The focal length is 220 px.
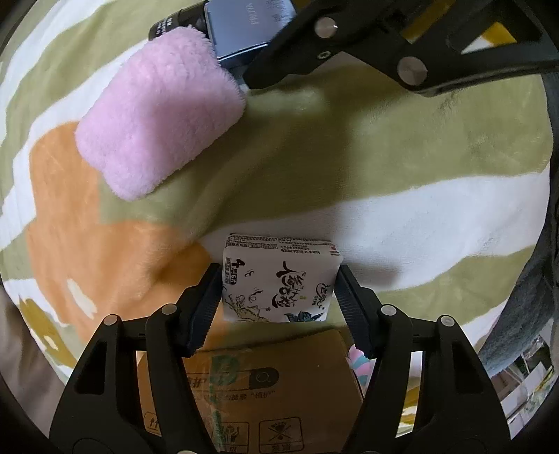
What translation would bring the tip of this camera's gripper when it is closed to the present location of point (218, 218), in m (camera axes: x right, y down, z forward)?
(-0.040, -0.032, 0.008)

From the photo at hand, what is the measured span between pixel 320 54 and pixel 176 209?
0.411 ft

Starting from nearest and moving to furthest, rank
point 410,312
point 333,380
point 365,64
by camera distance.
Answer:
point 333,380
point 365,64
point 410,312

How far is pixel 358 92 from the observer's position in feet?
0.375

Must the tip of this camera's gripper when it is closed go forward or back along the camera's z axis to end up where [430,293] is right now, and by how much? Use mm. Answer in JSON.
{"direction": "forward", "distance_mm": 20}

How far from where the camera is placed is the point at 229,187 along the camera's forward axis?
0.429ft

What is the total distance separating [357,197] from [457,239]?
0.102m

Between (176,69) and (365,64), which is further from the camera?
(365,64)

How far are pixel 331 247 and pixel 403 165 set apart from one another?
7.3 centimetres

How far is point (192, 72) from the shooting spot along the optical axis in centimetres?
8.2

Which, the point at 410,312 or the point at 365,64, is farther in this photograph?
the point at 410,312

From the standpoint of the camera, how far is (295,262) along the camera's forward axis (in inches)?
4.26

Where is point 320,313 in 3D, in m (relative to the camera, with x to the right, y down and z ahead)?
(0.024, 0.057, 0.113)

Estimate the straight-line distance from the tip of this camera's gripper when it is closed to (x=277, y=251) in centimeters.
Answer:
2.8

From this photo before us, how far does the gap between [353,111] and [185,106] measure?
0.321 feet

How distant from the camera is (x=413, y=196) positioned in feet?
0.424

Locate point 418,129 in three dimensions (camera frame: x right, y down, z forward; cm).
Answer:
(9.2, -5.6, 11.3)

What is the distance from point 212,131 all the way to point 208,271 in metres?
0.075

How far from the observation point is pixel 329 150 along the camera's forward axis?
127mm

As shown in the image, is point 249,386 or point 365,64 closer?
point 249,386

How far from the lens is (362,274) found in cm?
15.0

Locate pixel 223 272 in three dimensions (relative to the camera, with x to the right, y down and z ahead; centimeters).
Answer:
(-2.9, 3.0, 10.7)

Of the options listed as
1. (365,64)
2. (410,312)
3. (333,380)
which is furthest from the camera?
(410,312)

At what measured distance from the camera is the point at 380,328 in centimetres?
6.8

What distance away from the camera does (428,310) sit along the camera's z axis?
0.156m

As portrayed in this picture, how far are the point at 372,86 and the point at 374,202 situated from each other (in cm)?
7.7

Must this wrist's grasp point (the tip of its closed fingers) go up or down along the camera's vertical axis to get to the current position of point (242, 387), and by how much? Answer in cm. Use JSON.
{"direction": "down", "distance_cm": 5.4}
